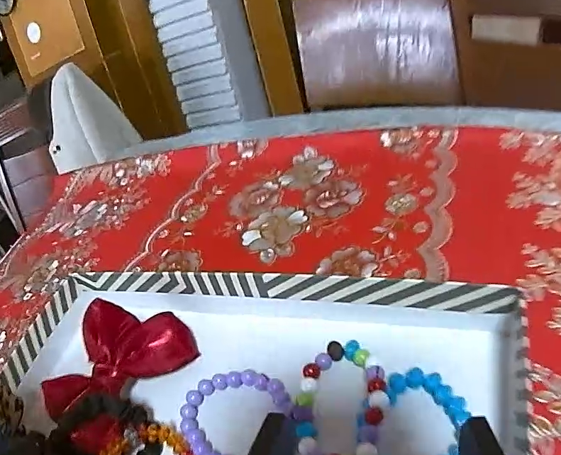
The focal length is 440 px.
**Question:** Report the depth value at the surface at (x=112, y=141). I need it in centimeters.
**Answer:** Looks like 97.7 cm.

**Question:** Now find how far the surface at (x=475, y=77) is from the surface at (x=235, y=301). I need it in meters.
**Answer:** Straight line: 0.691 m.

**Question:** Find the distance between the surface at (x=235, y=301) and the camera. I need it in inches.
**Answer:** The depth is 10.9 in.

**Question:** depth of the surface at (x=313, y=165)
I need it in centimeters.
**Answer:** Estimated at 44.1 cm.

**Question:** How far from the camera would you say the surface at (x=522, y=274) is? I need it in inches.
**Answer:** 9.8 in.

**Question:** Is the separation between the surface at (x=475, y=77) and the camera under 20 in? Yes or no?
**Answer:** no

